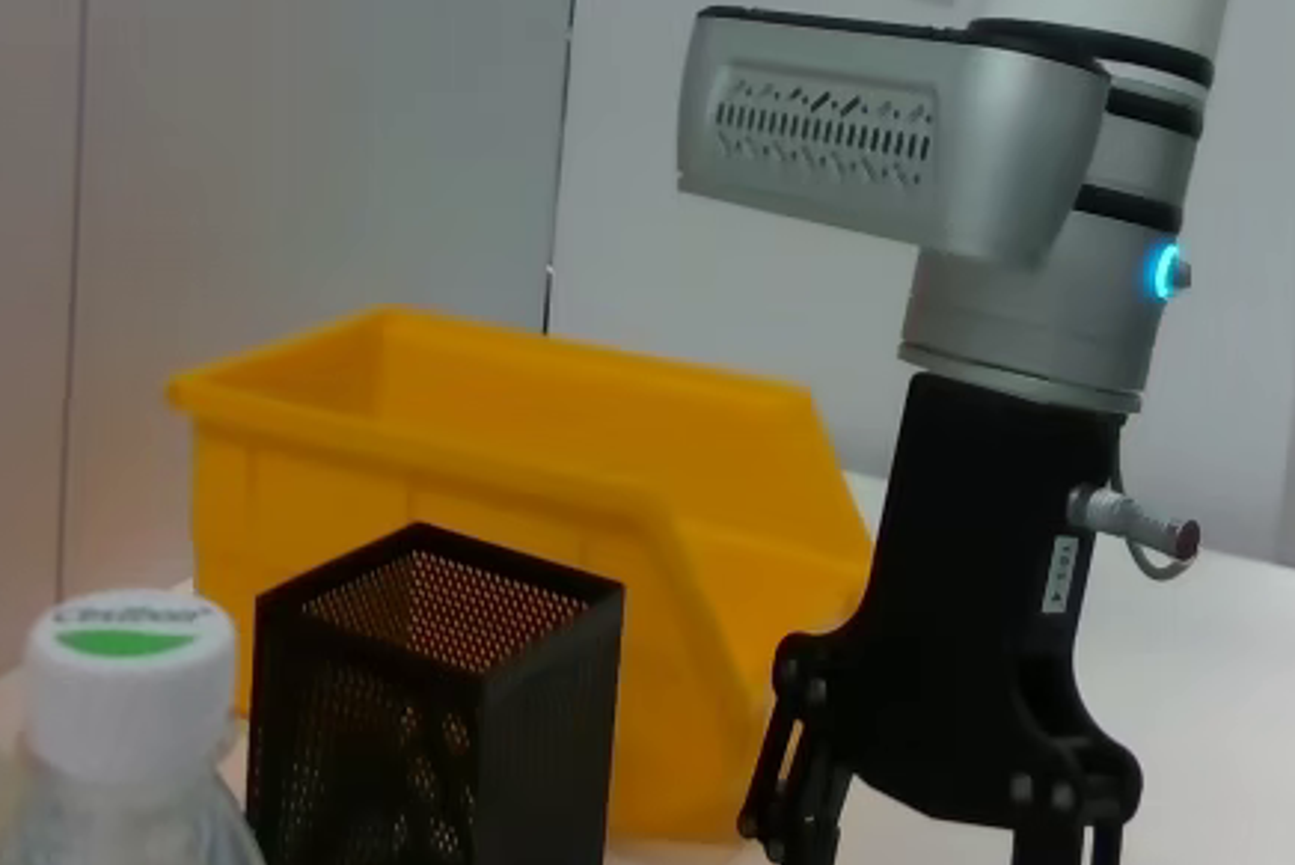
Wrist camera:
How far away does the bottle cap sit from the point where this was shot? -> The bottle cap sits about 267 mm away.
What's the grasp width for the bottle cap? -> Probably around 30 mm.
